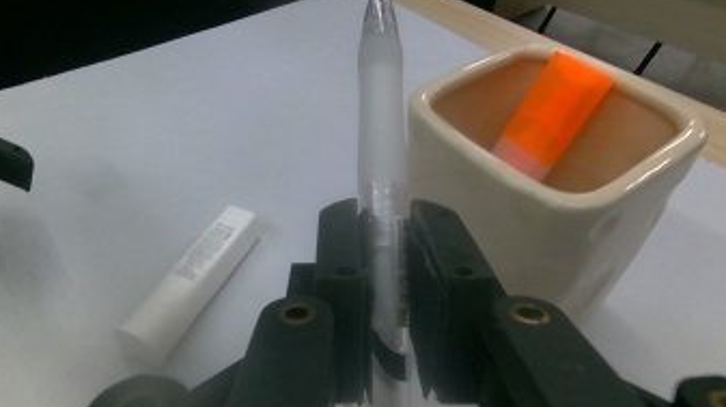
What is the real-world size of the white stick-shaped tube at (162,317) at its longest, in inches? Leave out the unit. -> 3.5
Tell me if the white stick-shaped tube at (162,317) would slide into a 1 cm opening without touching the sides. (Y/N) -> N
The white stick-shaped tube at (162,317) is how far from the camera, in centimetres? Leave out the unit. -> 21.0
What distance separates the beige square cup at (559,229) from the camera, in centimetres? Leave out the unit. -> 13.5
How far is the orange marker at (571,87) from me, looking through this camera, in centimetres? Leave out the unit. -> 17.6
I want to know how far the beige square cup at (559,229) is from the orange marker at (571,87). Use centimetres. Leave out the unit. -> 7.0
